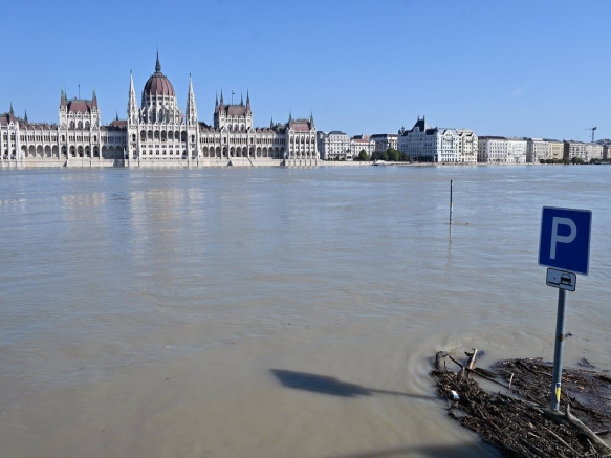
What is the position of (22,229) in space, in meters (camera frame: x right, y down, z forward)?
(-9.35, 0.00, 17.96)

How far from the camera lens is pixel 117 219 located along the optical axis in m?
20.7

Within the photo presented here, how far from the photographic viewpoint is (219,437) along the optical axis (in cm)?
452

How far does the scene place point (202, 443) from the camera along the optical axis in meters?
4.43

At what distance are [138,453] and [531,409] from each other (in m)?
3.34

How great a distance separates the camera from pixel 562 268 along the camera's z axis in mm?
4404

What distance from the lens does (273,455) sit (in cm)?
429

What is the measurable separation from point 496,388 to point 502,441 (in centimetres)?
101

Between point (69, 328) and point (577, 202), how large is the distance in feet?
98.5

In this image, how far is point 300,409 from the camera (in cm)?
500

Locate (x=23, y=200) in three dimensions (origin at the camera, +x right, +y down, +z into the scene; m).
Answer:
(-15.73, -1.58, 30.34)

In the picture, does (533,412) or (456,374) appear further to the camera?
(456,374)

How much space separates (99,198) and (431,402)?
29982 millimetres

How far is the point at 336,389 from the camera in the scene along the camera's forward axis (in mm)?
5399

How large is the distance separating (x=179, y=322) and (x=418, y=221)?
13.9 m

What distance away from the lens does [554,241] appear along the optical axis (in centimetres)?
446

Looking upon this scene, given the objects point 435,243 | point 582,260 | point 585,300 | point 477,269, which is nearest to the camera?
point 582,260

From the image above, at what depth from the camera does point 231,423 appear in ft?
15.6

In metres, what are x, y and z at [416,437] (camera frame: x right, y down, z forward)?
(0.93, 1.75, 4.56)

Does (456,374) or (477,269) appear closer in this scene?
(456,374)

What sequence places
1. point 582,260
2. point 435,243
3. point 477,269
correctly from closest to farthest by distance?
point 582,260, point 477,269, point 435,243

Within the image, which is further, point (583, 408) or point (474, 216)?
point (474, 216)

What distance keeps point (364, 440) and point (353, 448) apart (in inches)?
5.9
